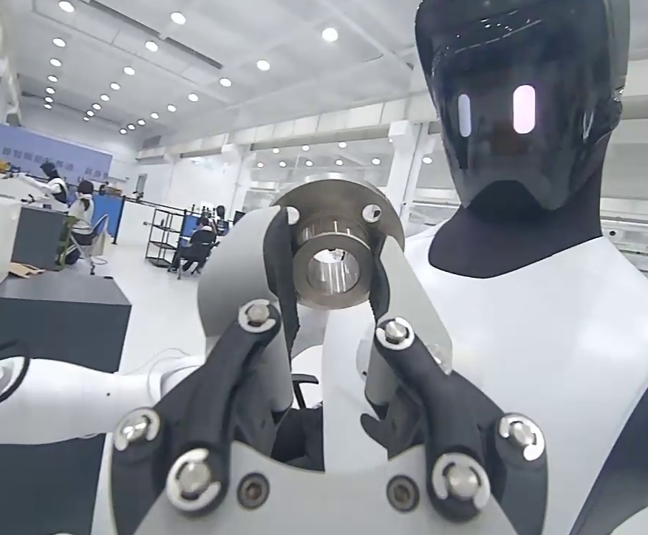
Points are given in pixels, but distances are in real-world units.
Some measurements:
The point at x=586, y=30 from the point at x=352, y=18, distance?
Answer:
528.7 cm
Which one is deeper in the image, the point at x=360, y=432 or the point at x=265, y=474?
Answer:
the point at x=360, y=432
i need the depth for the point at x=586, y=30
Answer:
22.6 cm
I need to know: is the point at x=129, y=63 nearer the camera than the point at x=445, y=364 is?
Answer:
no
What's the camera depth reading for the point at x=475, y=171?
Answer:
32.6 cm
